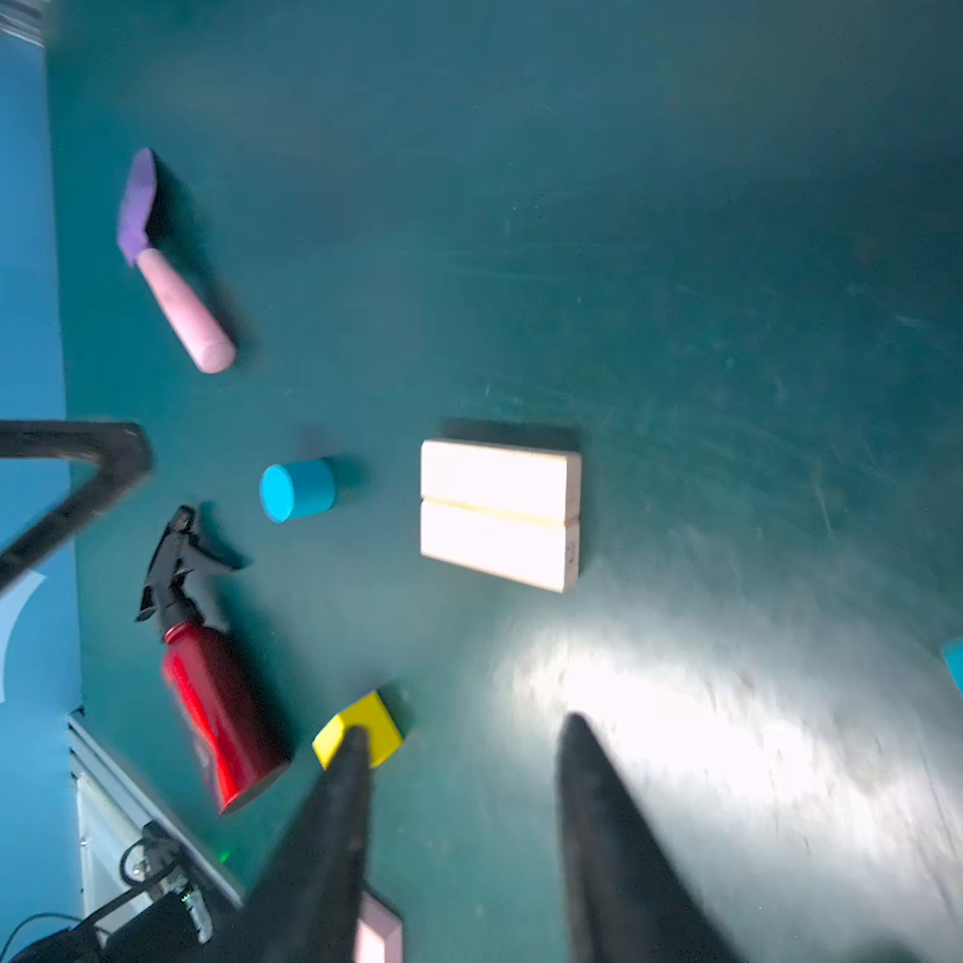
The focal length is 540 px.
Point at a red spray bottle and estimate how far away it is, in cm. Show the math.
Position in the image: (241, 753)
Edge pixels: (161, 538), (267, 785)
Span in pixels = sqrt((267 - 161)^2 + (785 - 538)^2) = 269 px
True span ≈ 18.4 cm
Depth = focal length * true span / span in pixels = 540 * 18.4 / 269 = 36.9 cm
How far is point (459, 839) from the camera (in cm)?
27.9
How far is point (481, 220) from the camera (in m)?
0.243
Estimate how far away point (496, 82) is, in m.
0.233
